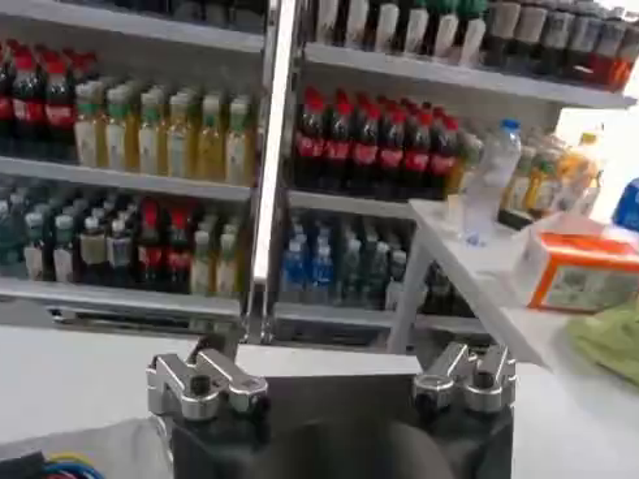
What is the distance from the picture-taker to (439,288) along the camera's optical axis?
1276mm

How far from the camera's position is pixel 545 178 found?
1184 millimetres

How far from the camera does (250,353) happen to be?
40.9cm

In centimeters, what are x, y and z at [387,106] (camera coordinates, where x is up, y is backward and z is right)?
(38.6, -125.4, 19.6)

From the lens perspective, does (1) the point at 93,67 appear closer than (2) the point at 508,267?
No

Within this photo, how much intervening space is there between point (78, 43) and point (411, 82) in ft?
3.28

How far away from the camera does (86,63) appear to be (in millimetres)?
1116

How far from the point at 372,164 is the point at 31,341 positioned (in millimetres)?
900

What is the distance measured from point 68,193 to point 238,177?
1.880ft

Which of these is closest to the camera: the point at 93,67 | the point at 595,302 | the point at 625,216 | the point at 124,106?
the point at 595,302

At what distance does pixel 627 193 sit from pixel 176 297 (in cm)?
104.3

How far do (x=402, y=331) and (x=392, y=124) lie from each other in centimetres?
53.0

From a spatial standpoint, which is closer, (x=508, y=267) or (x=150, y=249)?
(x=508, y=267)

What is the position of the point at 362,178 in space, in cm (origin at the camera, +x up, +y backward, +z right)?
(16.0, -114.9, 11.4)

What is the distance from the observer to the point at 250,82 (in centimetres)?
136.2

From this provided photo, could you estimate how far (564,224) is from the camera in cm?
63.7

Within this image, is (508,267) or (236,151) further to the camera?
(236,151)

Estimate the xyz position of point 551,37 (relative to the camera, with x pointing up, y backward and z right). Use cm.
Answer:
(50.2, -107.2, 57.6)

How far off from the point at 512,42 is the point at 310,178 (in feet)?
1.99

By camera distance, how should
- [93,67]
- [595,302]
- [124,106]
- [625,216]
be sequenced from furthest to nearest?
[93,67]
[124,106]
[625,216]
[595,302]

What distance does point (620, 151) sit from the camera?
5.244 feet

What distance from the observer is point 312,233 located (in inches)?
51.34

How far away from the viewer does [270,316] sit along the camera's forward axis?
3.846 feet
